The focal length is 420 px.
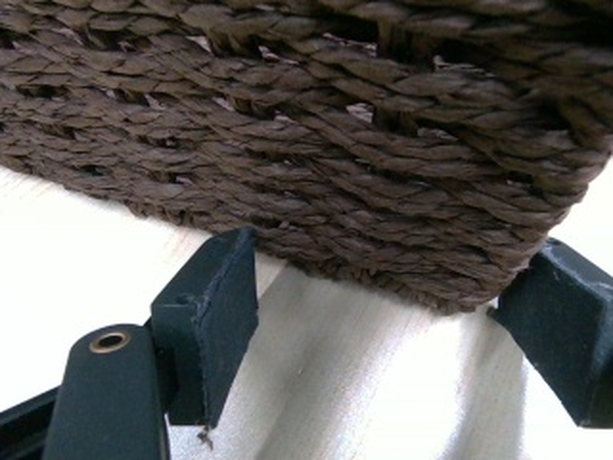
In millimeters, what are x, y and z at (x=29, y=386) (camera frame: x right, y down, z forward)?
(-65, 37, 104)

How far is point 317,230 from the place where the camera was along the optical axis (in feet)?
0.32

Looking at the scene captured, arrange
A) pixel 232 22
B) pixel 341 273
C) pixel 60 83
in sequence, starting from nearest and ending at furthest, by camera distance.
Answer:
pixel 232 22 → pixel 60 83 → pixel 341 273

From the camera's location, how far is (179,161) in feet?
0.29

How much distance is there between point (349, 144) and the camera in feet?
0.21

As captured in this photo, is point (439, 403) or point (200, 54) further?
point (439, 403)

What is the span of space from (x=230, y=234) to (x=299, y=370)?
0.04 m

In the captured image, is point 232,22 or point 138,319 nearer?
point 232,22

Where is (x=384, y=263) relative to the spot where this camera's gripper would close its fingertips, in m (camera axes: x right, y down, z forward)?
(-0.002, 0.000, -0.018)

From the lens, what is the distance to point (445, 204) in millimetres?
66

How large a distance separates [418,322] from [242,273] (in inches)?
1.96

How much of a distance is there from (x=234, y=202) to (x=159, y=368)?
0.04 meters

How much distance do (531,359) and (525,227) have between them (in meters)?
0.03

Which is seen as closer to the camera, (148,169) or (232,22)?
(232,22)

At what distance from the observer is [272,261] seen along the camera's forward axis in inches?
4.44

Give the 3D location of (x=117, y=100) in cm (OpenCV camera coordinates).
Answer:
(-3.5, -2.4, 8.1)

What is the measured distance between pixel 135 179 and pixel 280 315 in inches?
1.91

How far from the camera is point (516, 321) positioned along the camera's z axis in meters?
0.08

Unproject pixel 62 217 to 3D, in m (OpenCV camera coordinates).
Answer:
(-0.073, -0.004, 0.131)

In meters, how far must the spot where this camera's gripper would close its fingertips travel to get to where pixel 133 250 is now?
0.07

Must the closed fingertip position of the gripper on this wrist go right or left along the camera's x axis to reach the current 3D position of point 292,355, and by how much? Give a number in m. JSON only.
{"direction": "left", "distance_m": 0.023}

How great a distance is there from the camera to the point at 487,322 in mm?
103

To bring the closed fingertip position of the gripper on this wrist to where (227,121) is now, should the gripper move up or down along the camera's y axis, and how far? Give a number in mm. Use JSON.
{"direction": "up", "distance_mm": 29}

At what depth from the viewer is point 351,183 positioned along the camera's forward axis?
0.07 m

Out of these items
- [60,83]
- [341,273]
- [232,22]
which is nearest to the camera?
[232,22]

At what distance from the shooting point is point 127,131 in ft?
0.28

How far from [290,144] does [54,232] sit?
0.09 m
